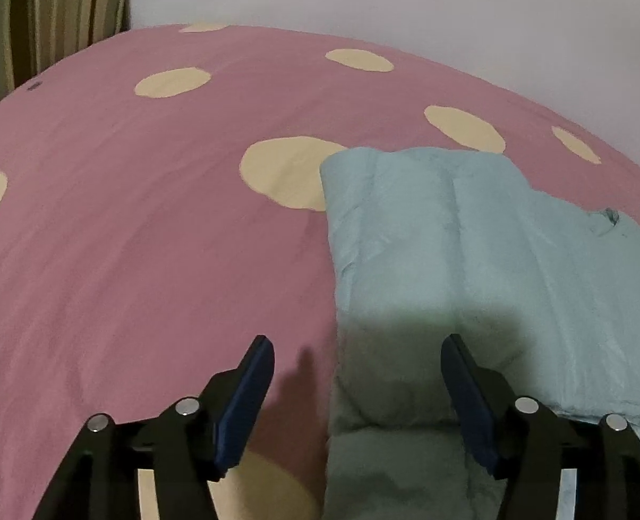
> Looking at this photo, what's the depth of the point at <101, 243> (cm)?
19.3cm
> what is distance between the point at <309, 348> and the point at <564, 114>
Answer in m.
0.688m
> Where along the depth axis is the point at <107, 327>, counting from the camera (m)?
0.159m
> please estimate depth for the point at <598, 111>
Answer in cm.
44.7cm
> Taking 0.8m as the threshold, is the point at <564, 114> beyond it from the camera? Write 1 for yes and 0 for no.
0
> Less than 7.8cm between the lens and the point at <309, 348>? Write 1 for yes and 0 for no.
0
